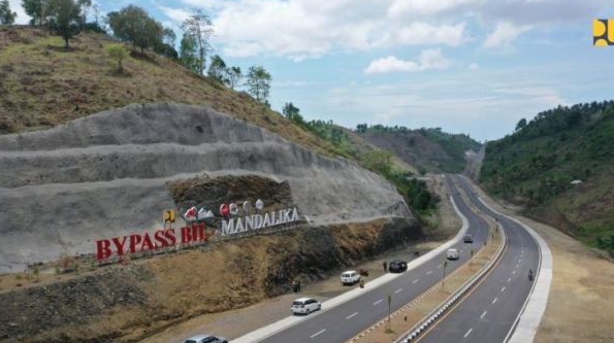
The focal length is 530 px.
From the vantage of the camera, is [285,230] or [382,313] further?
[285,230]

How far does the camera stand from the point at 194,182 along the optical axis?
6096 cm

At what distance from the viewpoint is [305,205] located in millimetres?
71898

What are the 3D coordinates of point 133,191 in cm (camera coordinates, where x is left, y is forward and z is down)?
(1789, 5498, 203)

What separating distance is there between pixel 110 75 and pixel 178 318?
141 ft

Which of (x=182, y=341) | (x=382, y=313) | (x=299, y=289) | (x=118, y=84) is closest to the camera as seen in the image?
(x=182, y=341)

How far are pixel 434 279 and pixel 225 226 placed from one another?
24827 mm

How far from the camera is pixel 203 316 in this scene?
44788 mm

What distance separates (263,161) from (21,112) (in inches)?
1182

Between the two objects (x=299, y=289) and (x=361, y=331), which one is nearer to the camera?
(x=361, y=331)

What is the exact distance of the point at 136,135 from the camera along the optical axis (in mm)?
61846

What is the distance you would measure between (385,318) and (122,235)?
25.6 m

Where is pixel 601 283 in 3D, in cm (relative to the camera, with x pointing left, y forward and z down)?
(-3381, 6050, 1293)

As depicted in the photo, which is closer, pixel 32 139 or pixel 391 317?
pixel 391 317

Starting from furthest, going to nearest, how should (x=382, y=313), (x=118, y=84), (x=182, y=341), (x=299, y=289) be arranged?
(x=118, y=84), (x=299, y=289), (x=382, y=313), (x=182, y=341)

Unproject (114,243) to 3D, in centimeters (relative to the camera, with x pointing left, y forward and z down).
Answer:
(1692, 4670, 634)

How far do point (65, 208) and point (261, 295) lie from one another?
19793 millimetres

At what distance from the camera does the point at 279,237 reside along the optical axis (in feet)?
198

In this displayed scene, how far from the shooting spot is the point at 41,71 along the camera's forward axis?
67.2 meters

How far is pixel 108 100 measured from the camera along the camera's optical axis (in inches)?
2537

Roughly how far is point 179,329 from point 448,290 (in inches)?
1082

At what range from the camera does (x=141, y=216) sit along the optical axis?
5321 cm

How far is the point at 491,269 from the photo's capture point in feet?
218
